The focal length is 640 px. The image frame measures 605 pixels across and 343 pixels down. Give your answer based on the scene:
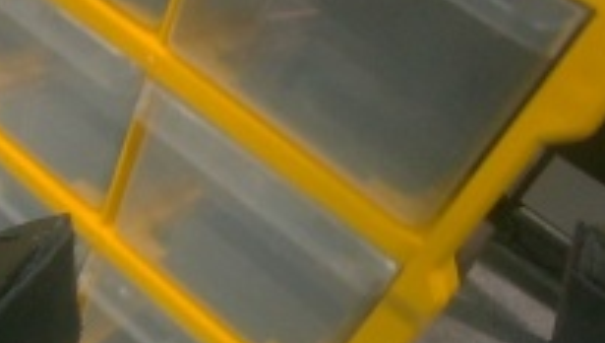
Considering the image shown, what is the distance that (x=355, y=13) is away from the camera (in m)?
0.20

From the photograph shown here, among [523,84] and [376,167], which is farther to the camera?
[376,167]

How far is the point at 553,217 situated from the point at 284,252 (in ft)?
5.07

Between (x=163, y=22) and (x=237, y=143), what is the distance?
2.06 inches

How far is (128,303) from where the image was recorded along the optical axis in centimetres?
28.4

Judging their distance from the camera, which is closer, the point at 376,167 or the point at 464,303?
the point at 376,167

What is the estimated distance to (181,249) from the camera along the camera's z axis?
26.8 centimetres

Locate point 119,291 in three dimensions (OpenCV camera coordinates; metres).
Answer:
(-0.084, 0.055, 0.286)

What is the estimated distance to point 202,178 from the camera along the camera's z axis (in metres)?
0.25

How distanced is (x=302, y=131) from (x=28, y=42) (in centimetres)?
14.0

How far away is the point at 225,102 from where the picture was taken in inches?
9.07

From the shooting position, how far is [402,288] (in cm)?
21.3

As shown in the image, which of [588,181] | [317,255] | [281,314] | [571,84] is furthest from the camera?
[588,181]

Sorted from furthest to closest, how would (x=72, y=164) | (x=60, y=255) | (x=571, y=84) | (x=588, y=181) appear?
(x=588, y=181) → (x=72, y=164) → (x=571, y=84) → (x=60, y=255)

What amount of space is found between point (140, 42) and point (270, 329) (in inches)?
4.86

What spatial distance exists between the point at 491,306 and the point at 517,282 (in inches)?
7.40

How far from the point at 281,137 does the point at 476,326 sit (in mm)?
1496

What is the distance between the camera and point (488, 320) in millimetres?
1644

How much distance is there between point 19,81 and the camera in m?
0.29

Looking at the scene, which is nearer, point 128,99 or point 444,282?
point 444,282

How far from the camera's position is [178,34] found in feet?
0.77

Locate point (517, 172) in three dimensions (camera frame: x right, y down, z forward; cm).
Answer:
(5.9, 0.1, 18.3)

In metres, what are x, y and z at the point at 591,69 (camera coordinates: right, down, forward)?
(0.071, -0.025, 0.165)
